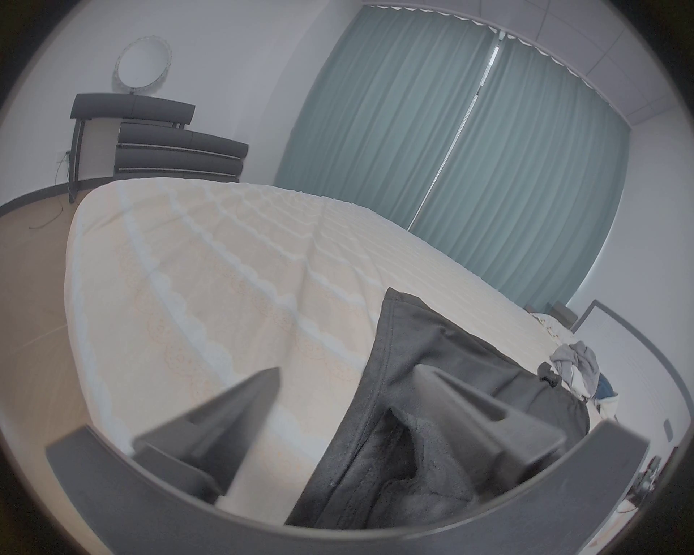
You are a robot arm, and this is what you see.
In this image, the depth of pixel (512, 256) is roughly 126.8 centimeters.
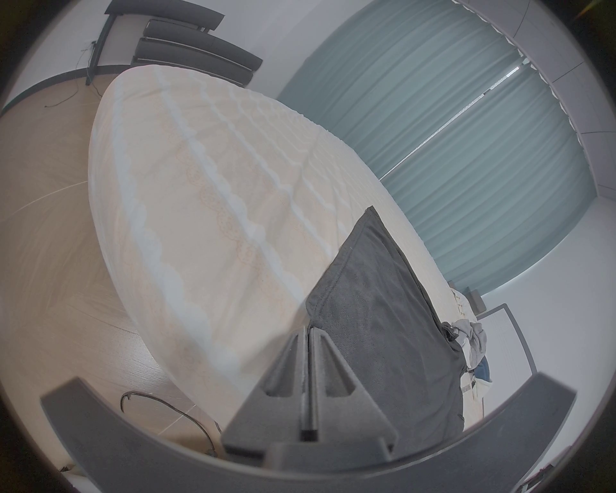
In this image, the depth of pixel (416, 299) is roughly 28.5 centimeters.
